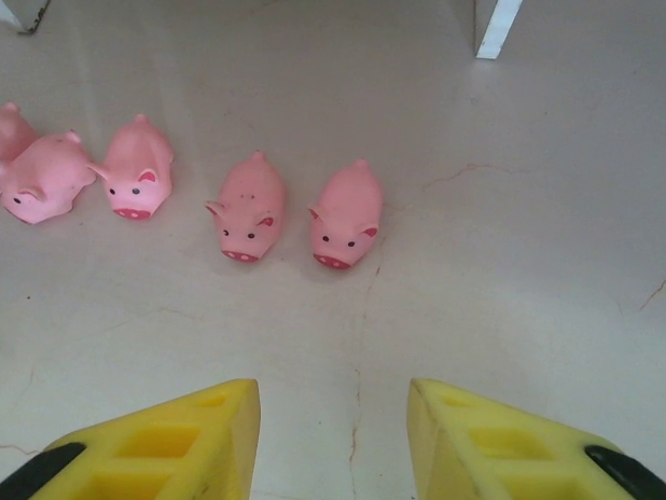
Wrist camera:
Is the point at column 481, row 109 more in the foreground than the point at column 580, row 440?
a: Yes
b: No
Answer:
b: No
Distance of the point at column 210, row 79 relative to the white shelf leg located at column 498, row 23?
a: 34 cm
b: 8 cm
c: 16 cm
d: 4 cm
Answer:
c: 16 cm
How much extra distance from the camera does the point at column 70, row 81 have compared with the point at column 87, row 156? Round it.
Answer:
3 cm
